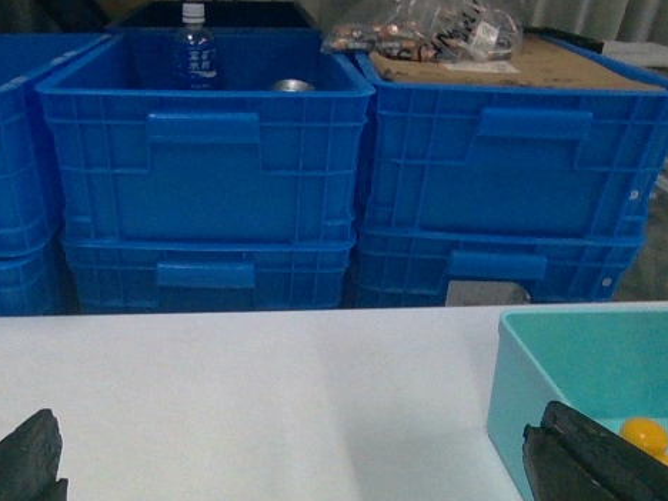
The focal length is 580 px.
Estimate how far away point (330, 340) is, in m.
0.550
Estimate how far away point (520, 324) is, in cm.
41.1
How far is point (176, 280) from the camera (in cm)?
62.0
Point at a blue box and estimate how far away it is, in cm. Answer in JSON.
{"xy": [244, 162], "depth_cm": 56.4}
